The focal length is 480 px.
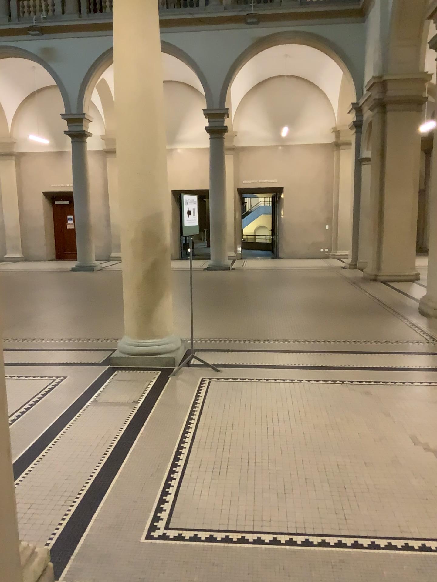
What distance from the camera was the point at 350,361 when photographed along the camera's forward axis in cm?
500

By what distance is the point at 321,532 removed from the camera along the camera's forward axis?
7.91 feet

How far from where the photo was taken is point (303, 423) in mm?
3688

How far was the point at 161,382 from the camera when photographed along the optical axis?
466cm

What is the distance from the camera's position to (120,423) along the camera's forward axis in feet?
12.2

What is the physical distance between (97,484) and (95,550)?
1.91ft

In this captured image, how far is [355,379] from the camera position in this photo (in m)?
4.59

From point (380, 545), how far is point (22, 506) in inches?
73.7

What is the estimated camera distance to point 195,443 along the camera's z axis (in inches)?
133

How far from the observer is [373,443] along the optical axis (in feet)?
11.0

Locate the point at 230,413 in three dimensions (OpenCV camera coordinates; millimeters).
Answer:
(99, 1042, 3893)

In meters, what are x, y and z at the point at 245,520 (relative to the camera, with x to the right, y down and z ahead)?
(0.15, 1.23, 2.51)

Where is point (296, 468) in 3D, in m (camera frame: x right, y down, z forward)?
(0.49, 1.15, 3.03)

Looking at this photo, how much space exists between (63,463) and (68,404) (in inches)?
39.7

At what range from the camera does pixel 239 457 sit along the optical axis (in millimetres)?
3189
